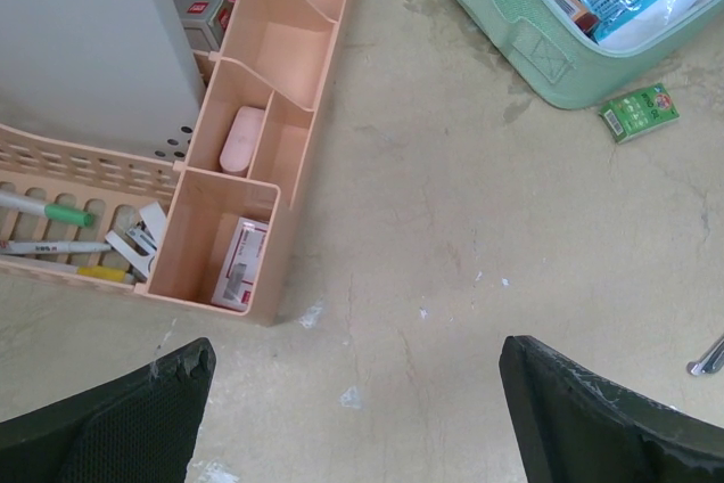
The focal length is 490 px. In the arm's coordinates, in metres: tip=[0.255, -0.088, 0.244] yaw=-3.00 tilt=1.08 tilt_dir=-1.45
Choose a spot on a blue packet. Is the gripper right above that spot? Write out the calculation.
Blue packet: pixel (607, 9)
Where the gripper would land: (363, 372)
Offset right in the image ≈ 0.198 m
Offset up in the image ≈ 0.298 m
Image right, in the arm's axes = (cos(yaw), sin(yaw)) = (cos(-3.00), sin(-3.00)) = (-0.990, -0.141)
Image up, in the arm's axes = (-sin(yaw), cos(yaw)) = (0.141, -0.990)
Move = offset right × image right + offset up × image up = 0.198 × (-0.990, -0.141) + 0.298 × (0.141, -0.990) = (-0.154, -0.323) m
New position = tip + move = (0.255, -0.088) + (-0.154, -0.323) = (0.101, -0.411) m
Distance to move = √((-0.154)² + (-0.323)²) = 0.358 m
Lined up (within 0.02 m)? 0.358 ≥ 0.02, so no
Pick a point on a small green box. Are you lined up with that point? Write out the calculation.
Small green box: pixel (641, 112)
Where the gripper would land: (363, 372)
Offset right in the image ≈ 0.230 m
Offset up in the image ≈ 0.217 m
Image right, in the arm's axes = (cos(yaw), sin(yaw)) = (cos(-3.00), sin(-3.00)) = (-0.990, -0.141)
Image up, in the arm's axes = (-sin(yaw), cos(yaw)) = (0.141, -0.990)
Move = offset right × image right + offset up × image up = 0.230 × (-0.990, -0.141) + 0.217 × (0.141, -0.990) = (-0.197, -0.247) m
New position = tip + move = (0.255, -0.088) + (-0.197, -0.247) = (0.058, -0.335) m
Distance to move = √((-0.197)² + (-0.247)²) = 0.316 m
Lined up (within 0.02 m)? 0.316 ≥ 0.02, so no
